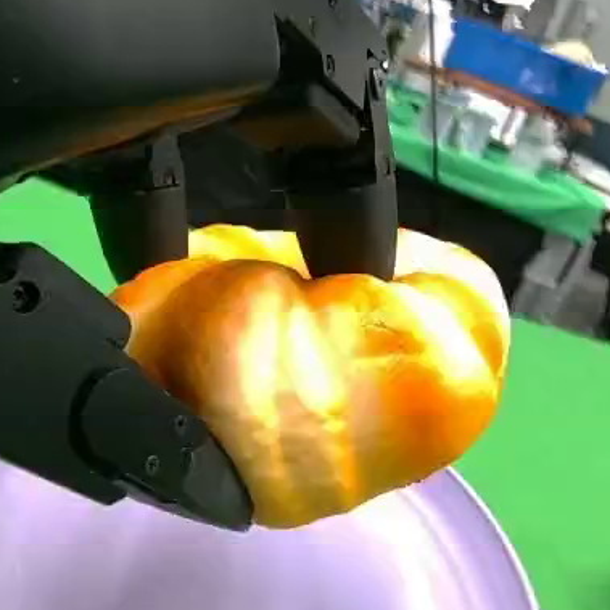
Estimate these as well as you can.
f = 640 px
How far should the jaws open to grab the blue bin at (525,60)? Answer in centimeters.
7.7 cm
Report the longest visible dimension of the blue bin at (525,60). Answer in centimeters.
23.2 cm
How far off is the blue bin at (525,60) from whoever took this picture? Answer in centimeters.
93.8 cm
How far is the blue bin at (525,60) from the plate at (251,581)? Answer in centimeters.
90.7 cm
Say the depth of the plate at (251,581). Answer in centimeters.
21.5 cm
